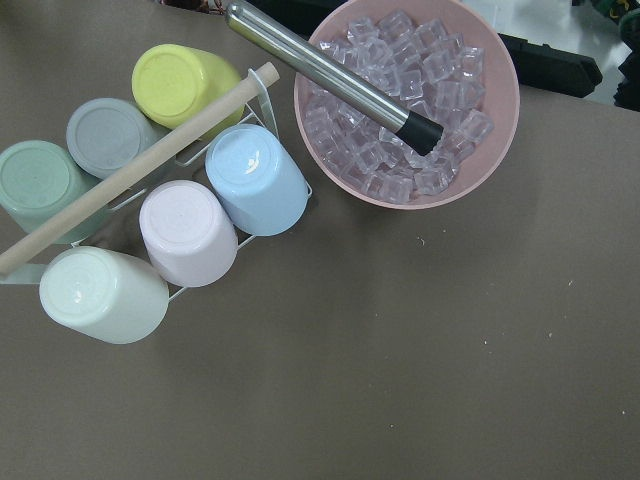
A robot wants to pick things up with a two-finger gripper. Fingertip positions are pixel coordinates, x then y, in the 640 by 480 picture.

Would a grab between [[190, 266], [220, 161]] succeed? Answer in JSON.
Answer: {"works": false, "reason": "too_narrow"}

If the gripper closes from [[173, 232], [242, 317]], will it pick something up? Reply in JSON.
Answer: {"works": false, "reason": "finger_hits_object"}

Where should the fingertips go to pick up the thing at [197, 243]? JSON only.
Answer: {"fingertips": [[182, 158], [253, 247]]}

